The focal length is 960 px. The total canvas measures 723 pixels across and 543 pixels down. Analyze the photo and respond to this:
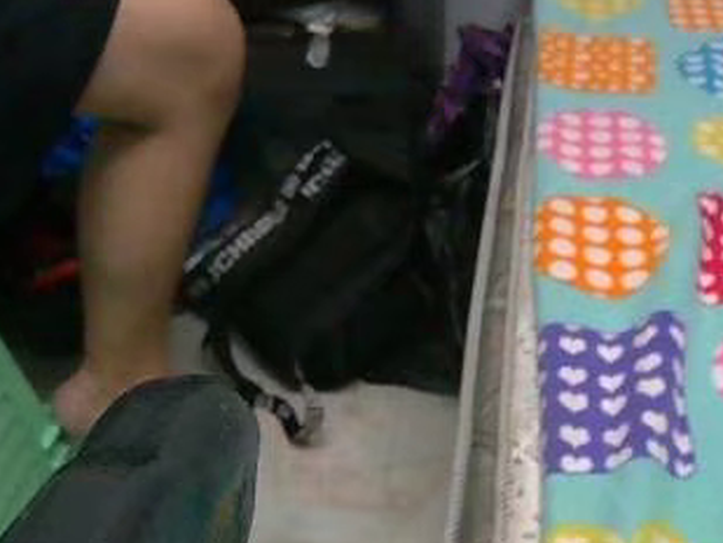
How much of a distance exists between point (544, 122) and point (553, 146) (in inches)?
1.72

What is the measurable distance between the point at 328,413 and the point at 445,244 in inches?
11.24

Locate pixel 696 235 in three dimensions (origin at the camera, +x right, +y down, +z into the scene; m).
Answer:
(0.280, -0.032, 0.774)

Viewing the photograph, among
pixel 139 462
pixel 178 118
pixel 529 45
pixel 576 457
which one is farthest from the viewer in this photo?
pixel 529 45

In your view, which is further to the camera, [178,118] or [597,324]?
[178,118]

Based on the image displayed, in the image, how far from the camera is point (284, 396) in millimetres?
1237

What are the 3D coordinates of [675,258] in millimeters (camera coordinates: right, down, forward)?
(253, -12, 747)

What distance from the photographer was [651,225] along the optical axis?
78.9 centimetres

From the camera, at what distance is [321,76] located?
1.232 meters

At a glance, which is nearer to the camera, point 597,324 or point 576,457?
point 576,457

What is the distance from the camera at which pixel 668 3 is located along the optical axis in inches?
46.46

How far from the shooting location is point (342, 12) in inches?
46.50

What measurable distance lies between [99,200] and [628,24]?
2.081 ft

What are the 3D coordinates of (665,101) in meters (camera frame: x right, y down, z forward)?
(0.314, -0.176, 0.970)

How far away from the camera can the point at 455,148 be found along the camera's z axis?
117.7 cm

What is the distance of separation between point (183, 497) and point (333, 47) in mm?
1167

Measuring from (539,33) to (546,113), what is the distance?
190 millimetres

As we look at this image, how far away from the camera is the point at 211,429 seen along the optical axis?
9.1 centimetres

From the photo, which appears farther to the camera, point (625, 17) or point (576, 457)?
point (625, 17)

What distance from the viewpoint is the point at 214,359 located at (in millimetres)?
1317

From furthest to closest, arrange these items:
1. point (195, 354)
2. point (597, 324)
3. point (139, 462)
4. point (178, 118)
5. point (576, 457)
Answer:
point (195, 354)
point (178, 118)
point (597, 324)
point (576, 457)
point (139, 462)

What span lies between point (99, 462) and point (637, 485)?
519 mm

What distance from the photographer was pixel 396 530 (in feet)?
3.508
